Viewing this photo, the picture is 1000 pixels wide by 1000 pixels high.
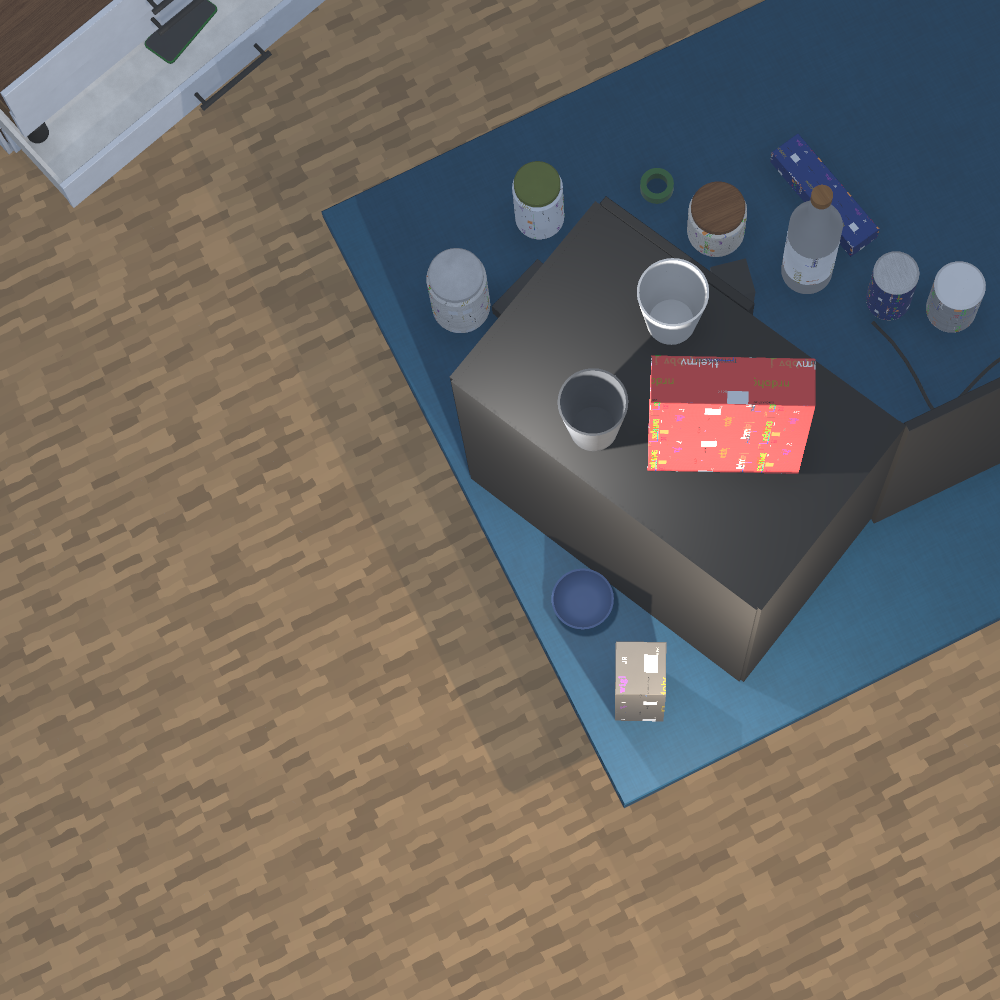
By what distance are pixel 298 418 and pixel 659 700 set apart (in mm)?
1346

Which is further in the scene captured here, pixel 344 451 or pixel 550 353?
pixel 344 451

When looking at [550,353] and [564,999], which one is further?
[564,999]

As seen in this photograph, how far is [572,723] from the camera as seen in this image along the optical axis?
4.503 meters

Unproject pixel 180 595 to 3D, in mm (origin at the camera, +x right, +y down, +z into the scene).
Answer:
(-568, 170, 4593)

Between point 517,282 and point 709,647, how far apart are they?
62.6 centimetres

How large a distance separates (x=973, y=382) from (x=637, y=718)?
70.5 cm

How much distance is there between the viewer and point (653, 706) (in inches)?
140.75

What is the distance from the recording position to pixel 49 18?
4431 mm

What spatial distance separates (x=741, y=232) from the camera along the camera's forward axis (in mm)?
3810

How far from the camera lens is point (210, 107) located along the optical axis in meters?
4.834

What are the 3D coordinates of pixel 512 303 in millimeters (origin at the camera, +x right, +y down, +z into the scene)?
(16, -256, 3361)

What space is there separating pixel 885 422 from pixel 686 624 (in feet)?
1.561

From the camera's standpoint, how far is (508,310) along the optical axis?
3.359 metres

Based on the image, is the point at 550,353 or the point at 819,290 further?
the point at 819,290

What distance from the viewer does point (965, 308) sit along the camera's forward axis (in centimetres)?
371.5

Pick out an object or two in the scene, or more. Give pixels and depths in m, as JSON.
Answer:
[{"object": "box", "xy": [729, 413], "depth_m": 3.042}]

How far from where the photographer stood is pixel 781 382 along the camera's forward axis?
9.879 ft
